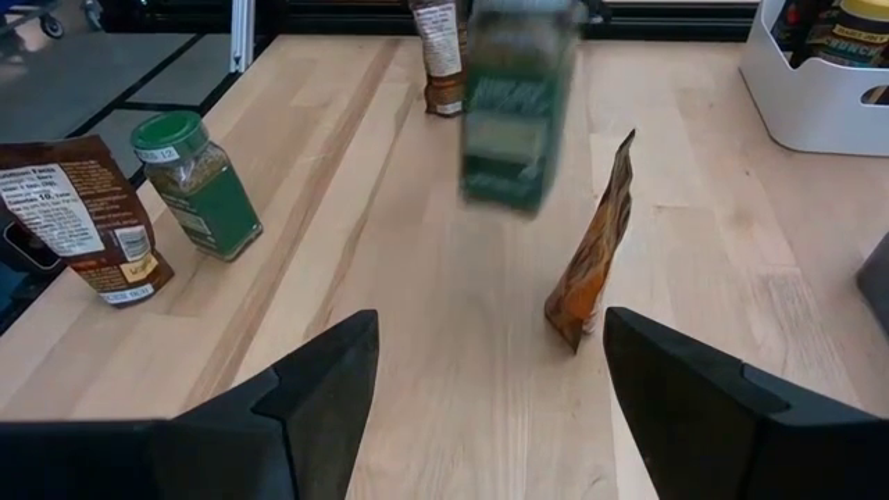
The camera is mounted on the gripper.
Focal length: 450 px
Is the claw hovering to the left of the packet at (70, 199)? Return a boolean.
false
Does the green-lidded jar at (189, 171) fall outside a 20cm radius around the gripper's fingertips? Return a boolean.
true
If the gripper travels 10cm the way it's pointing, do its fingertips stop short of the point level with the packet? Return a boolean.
true
